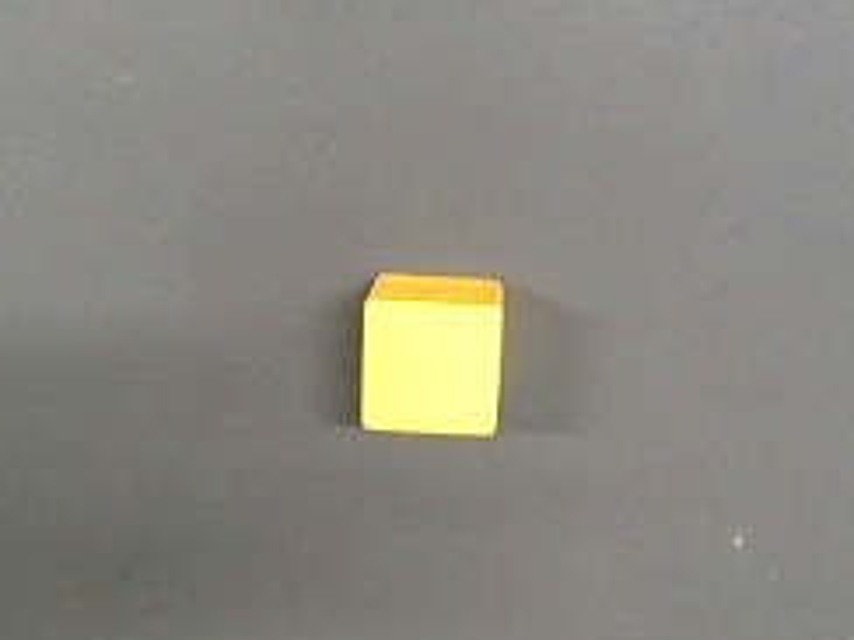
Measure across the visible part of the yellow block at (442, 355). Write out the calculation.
Physical size ≈ 4.9 cm
Edge pixels: (366, 352), (499, 358)
Apparent size = √((499 − 366)² + (358 − 352)²) = 133 px
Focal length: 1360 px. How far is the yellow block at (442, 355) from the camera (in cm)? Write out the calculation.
Depth = focal length × physical size ÷ apparent size = 1360 × 4.9 ÷ 133 = 50.1 cm
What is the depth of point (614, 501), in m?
0.566
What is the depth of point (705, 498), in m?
0.565
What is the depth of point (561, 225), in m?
0.538
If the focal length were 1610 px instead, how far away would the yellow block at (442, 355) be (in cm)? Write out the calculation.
Depth = focal length × physical size ÷ apparent size = 1610 × 4.9 ÷ 133 = 59.3 cm
